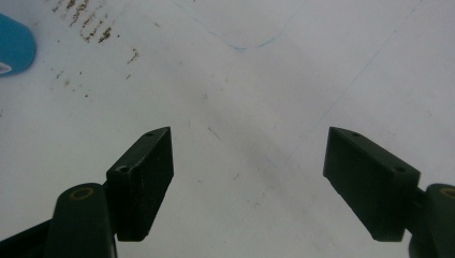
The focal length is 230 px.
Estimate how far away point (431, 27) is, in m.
0.18
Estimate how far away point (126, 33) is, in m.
0.20
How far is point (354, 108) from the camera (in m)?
0.18
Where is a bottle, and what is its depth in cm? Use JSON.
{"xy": [15, 44], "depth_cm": 18.9}
